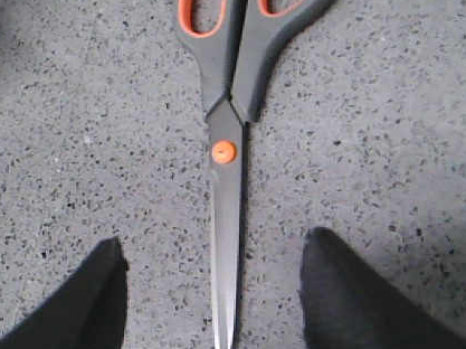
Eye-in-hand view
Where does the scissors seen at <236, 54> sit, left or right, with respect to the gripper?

right

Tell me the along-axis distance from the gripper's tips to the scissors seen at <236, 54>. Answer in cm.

14.0 centimetres

